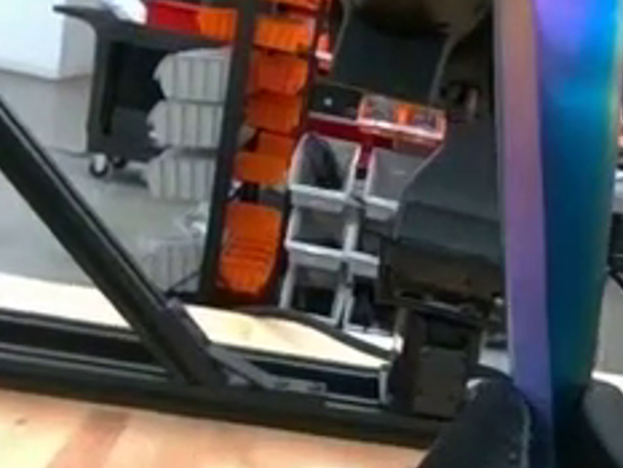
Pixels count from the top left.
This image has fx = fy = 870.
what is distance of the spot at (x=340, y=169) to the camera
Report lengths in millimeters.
2428 mm.
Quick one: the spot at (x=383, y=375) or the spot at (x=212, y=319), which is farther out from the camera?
The spot at (x=212, y=319).
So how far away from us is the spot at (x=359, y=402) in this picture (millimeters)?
542 mm.
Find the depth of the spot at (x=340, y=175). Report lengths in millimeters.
2422 mm.
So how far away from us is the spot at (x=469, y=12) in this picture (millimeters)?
262 mm.
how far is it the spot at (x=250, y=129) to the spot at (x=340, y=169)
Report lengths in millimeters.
278 mm.
